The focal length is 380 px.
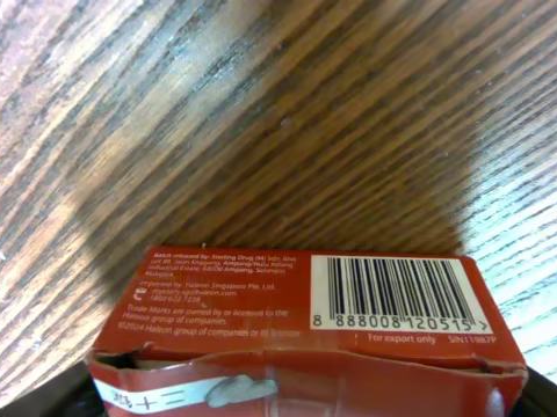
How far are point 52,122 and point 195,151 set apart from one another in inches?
1.07

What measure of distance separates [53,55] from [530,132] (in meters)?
0.09

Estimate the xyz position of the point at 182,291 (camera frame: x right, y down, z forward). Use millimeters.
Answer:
(-18, 15, 71)

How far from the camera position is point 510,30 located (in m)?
0.06

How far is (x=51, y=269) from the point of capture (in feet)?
0.30

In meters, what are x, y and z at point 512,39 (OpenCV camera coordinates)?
(0.038, -0.028, 0.059)

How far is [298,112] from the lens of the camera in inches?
2.67

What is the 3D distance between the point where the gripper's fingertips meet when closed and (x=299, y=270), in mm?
31

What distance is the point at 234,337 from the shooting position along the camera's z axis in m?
0.06

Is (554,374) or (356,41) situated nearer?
(356,41)

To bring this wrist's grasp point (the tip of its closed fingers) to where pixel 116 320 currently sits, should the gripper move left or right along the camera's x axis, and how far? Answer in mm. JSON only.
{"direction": "left", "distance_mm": 32}

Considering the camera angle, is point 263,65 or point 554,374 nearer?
point 263,65

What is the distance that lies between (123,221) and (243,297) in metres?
0.03

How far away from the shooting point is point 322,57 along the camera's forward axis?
0.206 feet

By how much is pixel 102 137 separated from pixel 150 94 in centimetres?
1.4

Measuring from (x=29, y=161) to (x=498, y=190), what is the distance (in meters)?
0.09

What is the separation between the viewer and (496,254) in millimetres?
80

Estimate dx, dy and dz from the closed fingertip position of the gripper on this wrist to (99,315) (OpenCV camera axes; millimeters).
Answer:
(-50, -7, 3)

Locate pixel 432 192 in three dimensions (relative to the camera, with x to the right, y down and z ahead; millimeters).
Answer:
(31, -3, 74)

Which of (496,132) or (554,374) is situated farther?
(554,374)

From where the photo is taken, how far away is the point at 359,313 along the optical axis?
0.06 metres

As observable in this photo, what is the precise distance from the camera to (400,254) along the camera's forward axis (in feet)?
0.26

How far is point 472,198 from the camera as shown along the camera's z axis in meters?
0.07
